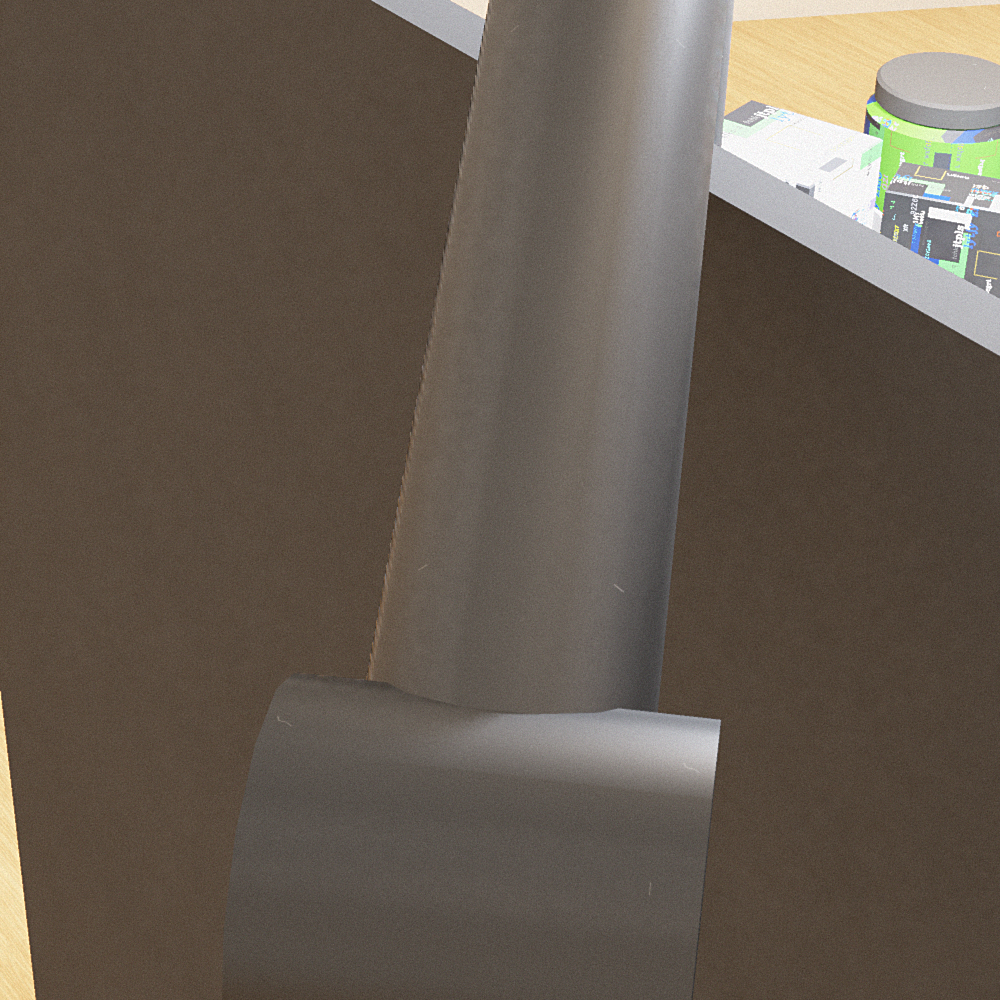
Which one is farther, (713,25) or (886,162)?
(886,162)

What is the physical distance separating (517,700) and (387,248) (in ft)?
1.066

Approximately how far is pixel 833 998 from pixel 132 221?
40.8 cm

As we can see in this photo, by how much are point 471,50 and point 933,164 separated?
67.5 cm

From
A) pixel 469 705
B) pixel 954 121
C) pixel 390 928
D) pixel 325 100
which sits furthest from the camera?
pixel 954 121

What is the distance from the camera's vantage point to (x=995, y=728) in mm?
557

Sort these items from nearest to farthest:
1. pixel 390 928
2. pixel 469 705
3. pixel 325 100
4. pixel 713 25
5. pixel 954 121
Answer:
1. pixel 390 928
2. pixel 469 705
3. pixel 713 25
4. pixel 325 100
5. pixel 954 121

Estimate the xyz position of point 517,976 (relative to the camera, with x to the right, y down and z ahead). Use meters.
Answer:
(0.003, 0.081, 0.395)

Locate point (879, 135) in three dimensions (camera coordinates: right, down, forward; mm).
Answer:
(213, -204, 1297)

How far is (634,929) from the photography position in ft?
1.291

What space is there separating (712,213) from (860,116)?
129.08 inches

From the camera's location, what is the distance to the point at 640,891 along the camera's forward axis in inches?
15.52

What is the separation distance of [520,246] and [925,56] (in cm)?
89.5

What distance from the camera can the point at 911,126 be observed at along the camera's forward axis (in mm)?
1282

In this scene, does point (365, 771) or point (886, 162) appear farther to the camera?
point (886, 162)

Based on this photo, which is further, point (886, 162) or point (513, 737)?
point (886, 162)

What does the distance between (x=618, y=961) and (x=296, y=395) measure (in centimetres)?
44.1

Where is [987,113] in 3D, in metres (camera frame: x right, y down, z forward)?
(0.268, -0.212, 1.272)

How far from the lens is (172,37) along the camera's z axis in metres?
0.803

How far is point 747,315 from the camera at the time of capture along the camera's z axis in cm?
58.7

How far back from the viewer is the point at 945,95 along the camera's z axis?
4.197ft

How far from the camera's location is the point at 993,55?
4.009 metres

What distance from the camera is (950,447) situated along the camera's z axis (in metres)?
0.540
